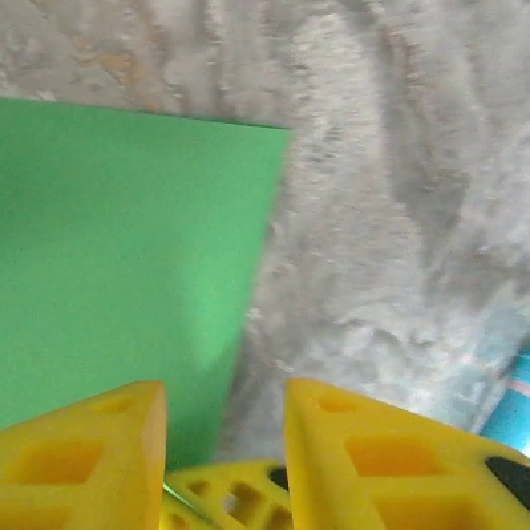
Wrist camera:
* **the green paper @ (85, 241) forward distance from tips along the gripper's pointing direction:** 1.5 inches
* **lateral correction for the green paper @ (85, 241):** Left
